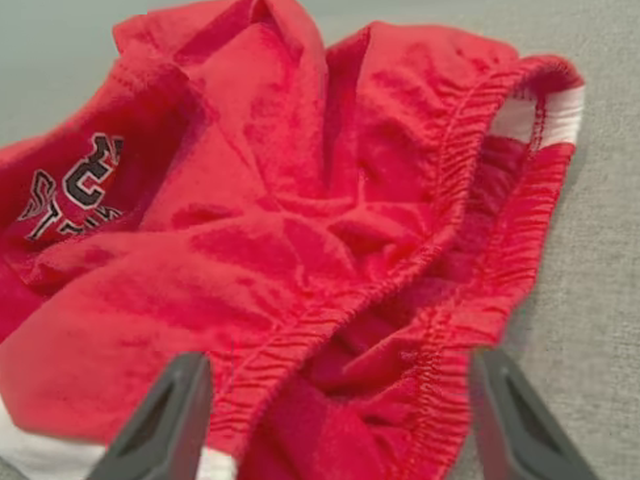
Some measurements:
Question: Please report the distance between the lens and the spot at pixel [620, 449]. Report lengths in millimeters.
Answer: 153 mm

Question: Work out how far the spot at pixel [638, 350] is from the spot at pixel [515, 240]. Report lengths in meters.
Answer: 0.049 m

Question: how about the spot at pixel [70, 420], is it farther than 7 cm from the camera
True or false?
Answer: true

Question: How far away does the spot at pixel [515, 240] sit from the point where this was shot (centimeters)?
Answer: 20.1 cm

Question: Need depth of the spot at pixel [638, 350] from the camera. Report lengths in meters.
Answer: 0.171 m

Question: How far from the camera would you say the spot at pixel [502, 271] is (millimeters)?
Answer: 193 mm

